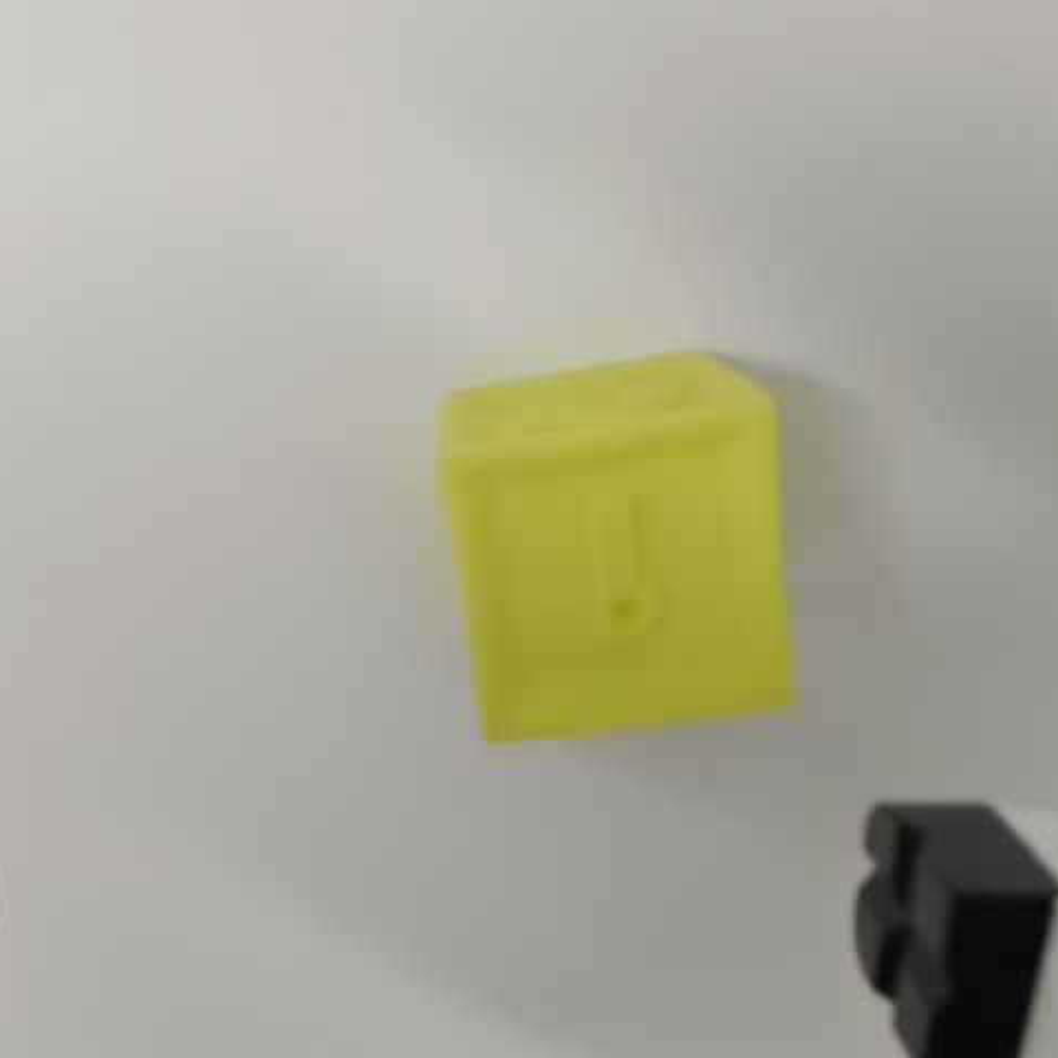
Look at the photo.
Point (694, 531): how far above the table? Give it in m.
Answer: 0.049 m
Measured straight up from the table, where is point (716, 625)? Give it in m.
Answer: 0.050 m
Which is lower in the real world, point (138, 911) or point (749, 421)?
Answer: point (138, 911)
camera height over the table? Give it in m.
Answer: 0.231 m
